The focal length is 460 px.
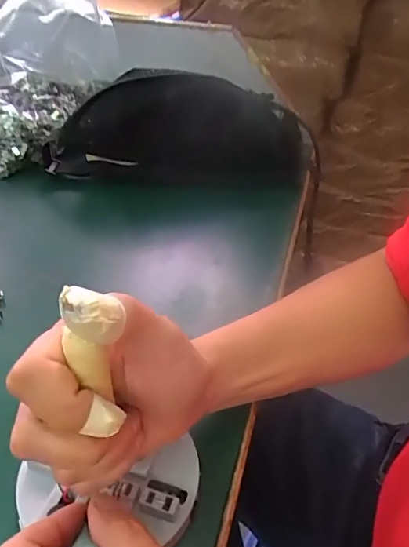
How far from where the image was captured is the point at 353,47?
1132mm

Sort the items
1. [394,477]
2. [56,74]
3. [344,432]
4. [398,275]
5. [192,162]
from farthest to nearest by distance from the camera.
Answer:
1. [56,74]
2. [192,162]
3. [344,432]
4. [394,477]
5. [398,275]

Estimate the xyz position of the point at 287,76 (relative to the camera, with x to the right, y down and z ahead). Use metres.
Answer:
(0.217, -0.517, 1.215)

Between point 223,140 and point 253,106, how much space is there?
51 millimetres

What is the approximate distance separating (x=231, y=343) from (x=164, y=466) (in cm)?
8.2

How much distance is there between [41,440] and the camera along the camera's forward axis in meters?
0.19

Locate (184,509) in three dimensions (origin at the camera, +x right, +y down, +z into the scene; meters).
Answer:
(-0.011, 0.132, 0.256)

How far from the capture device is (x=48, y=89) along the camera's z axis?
2.052 ft

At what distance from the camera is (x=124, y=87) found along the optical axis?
1.600ft

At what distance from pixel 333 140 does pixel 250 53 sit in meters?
0.76

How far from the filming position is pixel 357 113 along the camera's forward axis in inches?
48.40

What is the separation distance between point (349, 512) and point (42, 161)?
19.08 inches

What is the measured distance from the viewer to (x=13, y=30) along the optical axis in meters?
0.51

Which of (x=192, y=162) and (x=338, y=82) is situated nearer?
(x=192, y=162)

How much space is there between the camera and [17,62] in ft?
1.96

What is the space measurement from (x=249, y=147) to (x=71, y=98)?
25.0 centimetres

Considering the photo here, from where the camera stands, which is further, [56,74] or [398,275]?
[56,74]

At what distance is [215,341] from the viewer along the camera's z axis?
27.6 centimetres

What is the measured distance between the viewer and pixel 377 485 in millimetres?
439

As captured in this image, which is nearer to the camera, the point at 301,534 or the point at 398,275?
the point at 398,275

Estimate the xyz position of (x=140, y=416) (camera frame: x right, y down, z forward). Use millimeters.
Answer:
(-33, 75, 240)

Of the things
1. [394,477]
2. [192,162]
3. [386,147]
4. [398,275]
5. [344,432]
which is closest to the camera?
[398,275]

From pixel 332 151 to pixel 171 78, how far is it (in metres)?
0.91
